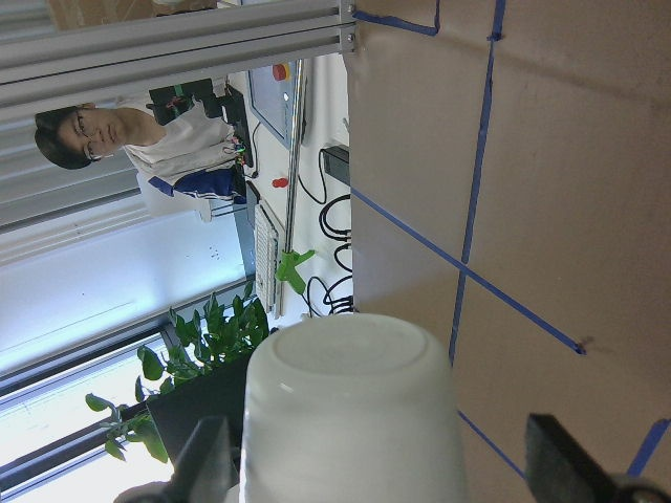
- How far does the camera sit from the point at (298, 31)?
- Measured from the camera, the point at (298, 31) is 534 millimetres away.
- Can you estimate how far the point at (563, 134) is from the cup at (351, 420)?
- The straight-line distance between the cup at (351, 420) and the point at (563, 134) is 365 millimetres.
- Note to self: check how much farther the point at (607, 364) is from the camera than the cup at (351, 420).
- Subtracting the depth of the cup at (351, 420) from that of the point at (607, 364) gives 328 millimetres.
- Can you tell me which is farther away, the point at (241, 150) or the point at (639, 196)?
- Looking at the point at (241, 150) and the point at (639, 196), the one further back is the point at (241, 150).
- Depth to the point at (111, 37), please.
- The point at (111, 37) lies at roughly 444 millimetres from the camera.
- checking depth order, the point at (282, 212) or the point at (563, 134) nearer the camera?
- When the point at (282, 212) and the point at (563, 134) are compared by distance to the camera, the closer is the point at (563, 134).
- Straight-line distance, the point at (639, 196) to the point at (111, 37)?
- The distance of the point at (639, 196) from the point at (111, 37) is about 465 millimetres.
